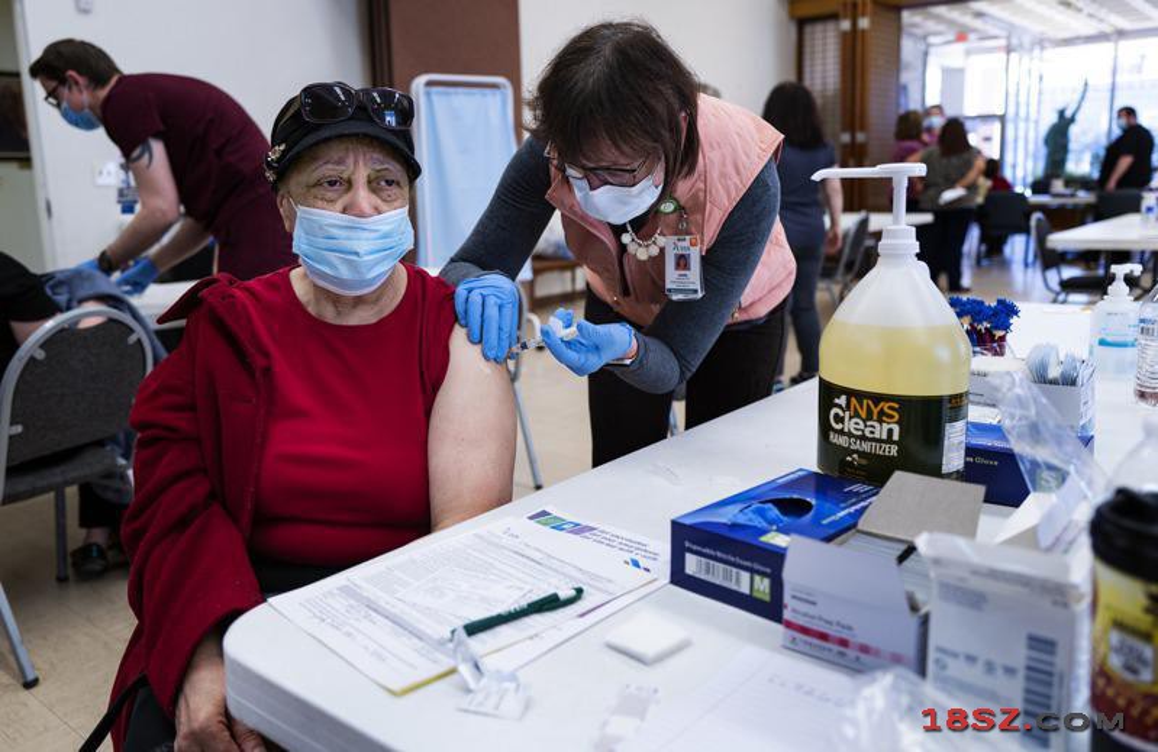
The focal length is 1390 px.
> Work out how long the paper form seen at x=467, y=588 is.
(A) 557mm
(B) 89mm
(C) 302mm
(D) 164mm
C
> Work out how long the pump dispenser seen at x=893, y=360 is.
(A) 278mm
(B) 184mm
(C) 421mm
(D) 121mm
A
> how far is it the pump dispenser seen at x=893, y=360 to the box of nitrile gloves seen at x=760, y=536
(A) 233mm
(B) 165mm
A
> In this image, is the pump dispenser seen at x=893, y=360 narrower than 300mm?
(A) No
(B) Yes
B
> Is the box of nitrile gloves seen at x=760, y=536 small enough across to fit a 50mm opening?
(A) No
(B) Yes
A
